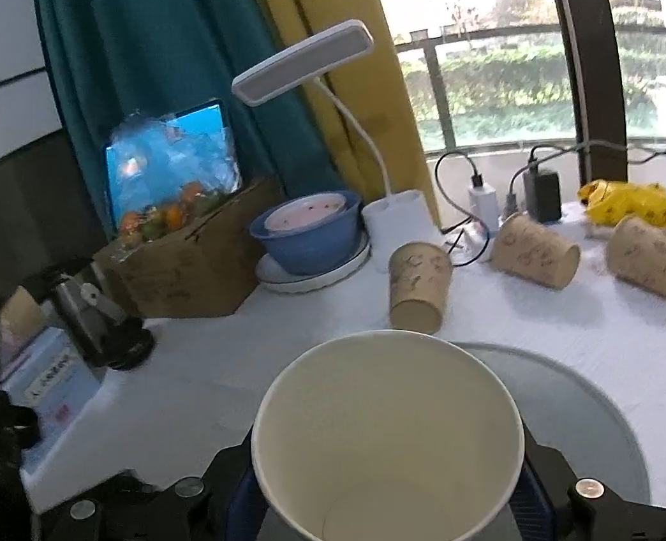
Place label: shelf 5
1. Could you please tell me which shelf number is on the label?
The label says shelf 5.
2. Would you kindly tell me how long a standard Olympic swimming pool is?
A standard Olympic swimming pool is 50 metres long.
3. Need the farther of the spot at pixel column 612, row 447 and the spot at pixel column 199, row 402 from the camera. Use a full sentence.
Given the spot at pixel column 612, row 447 and the spot at pixel column 199, row 402, the farther one from the lens is the spot at pixel column 199, row 402.
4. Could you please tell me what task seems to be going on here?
The gripper seems to be picking up or placing a cup.
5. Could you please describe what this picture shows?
A gripper is at a pale cup over a white-covered table, with brown patterned cups, a desk lamp, a blue bowl, a cardboard box and a window with curtains beyond.
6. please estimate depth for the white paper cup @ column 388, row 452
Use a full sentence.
The scene depth at the white paper cup @ column 388, row 452 is 12.4 centimetres.
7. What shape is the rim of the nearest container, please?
Round, like a circle.
